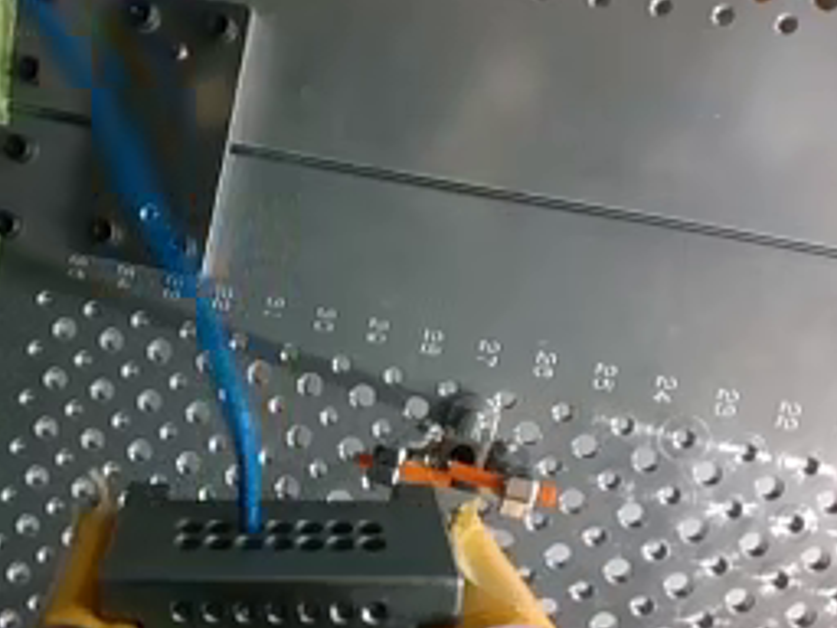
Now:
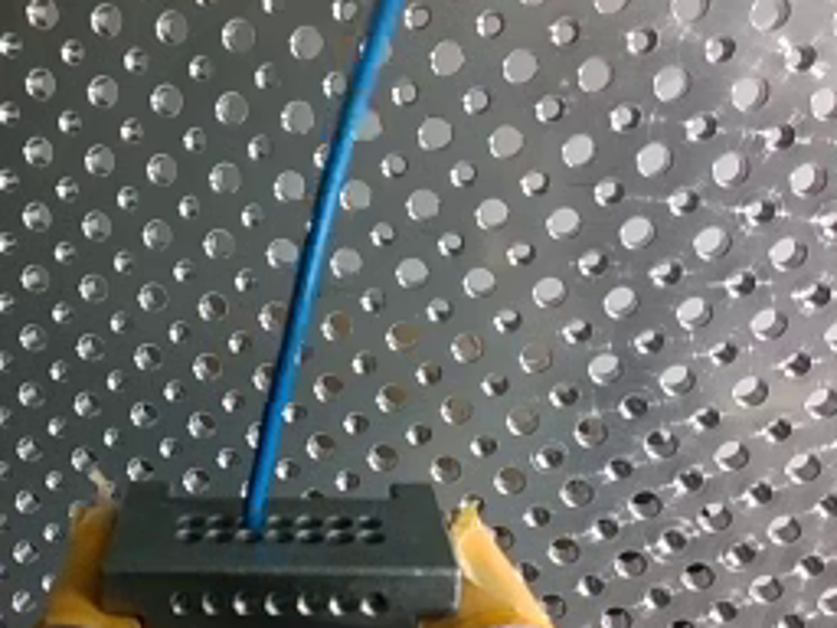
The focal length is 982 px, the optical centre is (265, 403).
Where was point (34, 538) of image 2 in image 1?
out of view
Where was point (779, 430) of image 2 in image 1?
out of view
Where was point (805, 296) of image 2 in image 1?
out of view
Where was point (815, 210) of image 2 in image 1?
out of view
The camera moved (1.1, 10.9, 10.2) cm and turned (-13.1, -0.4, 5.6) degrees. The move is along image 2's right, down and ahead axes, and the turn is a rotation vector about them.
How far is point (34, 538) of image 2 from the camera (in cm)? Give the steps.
In image 1: out of view, so can't triangulate
Depth ≈ 35.1 cm
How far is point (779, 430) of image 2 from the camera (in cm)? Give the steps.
In image 1: out of view, so can't triangulate
Depth ≈ 28.9 cm
